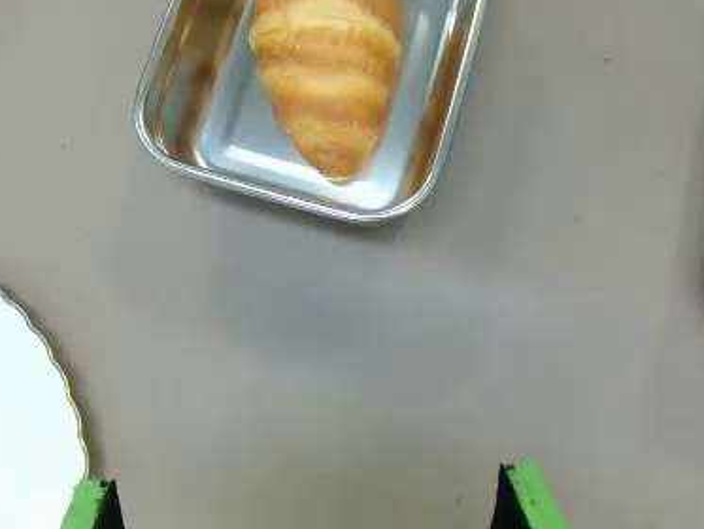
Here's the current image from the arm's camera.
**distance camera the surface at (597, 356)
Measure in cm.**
It's about 30.4 centimetres away.

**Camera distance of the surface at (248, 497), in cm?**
Approximately 29.7 centimetres.

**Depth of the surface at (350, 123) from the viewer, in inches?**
11.2 inches or so.

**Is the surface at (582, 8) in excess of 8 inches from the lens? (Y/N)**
Y

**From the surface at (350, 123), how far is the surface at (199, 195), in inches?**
It comes to 3.3 inches.

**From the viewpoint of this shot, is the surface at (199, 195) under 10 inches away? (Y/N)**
N

